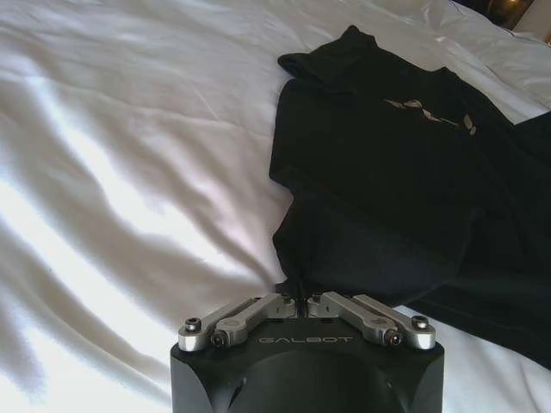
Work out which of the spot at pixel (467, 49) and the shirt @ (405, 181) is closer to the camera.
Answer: The shirt @ (405, 181) is closer.
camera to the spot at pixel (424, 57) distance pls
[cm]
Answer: It's about 81.8 cm away.
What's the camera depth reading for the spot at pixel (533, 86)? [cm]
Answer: 91.7 cm.
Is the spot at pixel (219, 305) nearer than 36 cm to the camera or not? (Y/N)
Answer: Y.
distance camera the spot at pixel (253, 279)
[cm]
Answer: 20.6 cm or so.
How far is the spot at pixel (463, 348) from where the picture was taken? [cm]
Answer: I'd say 22.1 cm.
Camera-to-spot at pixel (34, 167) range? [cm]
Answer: 20.8 cm from the camera.
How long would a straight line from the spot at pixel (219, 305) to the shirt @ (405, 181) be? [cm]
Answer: ~22.3 cm
